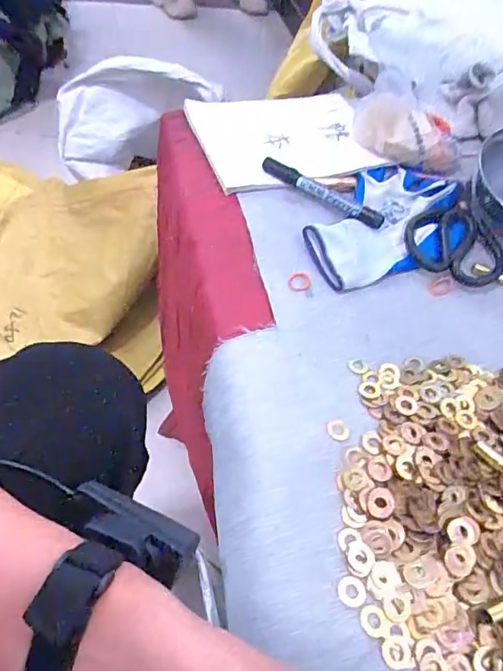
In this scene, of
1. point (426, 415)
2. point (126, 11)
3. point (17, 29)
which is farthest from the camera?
point (126, 11)

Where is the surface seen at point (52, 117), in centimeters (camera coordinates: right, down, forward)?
(-42.5, -46.6, 108.9)

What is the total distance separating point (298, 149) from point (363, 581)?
42.2 cm

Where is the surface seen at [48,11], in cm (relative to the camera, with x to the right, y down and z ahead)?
(-40.7, -64.9, 102.0)

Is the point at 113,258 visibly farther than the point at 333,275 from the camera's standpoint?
Yes

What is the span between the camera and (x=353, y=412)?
0.37m

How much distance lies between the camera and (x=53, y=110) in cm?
111.2

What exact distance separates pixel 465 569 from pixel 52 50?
1.32 m

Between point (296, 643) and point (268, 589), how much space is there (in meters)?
0.03

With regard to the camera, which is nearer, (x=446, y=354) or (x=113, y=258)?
(x=446, y=354)

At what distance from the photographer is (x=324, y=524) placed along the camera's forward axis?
326mm

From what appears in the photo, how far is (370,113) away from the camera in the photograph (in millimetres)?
530

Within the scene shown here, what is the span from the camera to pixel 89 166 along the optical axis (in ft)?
2.58

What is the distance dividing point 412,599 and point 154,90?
28.94 inches

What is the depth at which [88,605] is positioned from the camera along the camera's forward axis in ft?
0.74

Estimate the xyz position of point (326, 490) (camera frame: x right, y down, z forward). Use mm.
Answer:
(50, 102, 336)

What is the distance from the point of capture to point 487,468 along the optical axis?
13.82 inches

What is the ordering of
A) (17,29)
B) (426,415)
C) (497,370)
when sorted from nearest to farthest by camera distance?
(426,415) < (497,370) < (17,29)

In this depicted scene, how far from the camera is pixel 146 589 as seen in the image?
0.23 meters

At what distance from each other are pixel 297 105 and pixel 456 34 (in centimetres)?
23.8

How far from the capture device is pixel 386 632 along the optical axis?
11.44 inches

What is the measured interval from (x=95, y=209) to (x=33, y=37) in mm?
512

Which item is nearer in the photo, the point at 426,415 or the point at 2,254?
the point at 426,415
